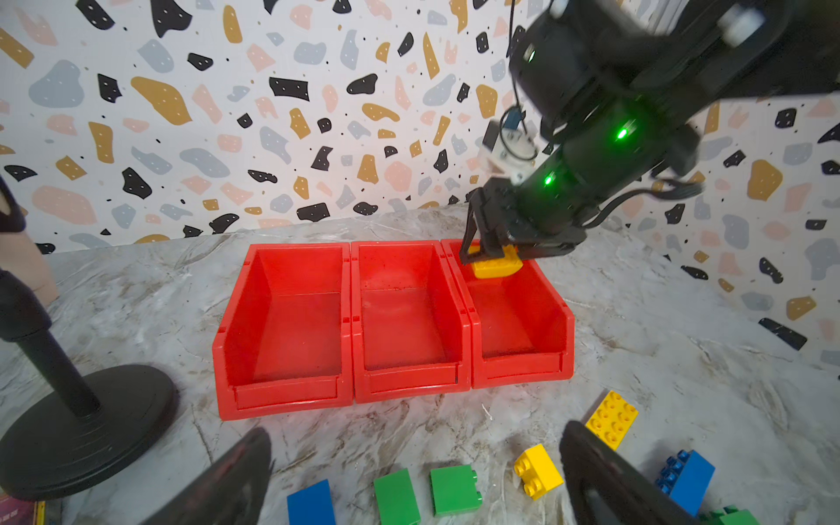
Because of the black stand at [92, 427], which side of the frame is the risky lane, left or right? left
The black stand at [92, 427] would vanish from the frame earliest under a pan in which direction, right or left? right
